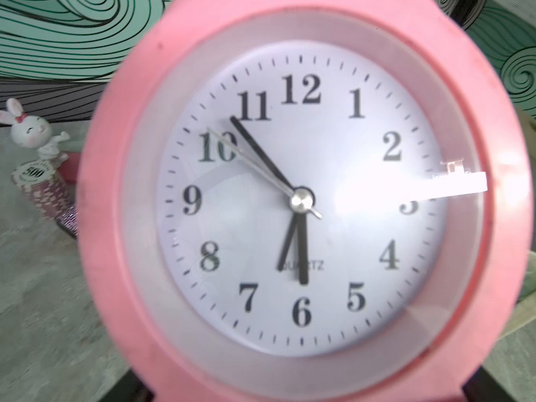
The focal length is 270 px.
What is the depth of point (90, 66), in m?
0.439
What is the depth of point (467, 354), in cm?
6.2
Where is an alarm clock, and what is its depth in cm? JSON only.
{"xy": [306, 205], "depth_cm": 7.5}
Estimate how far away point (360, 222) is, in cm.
7.5
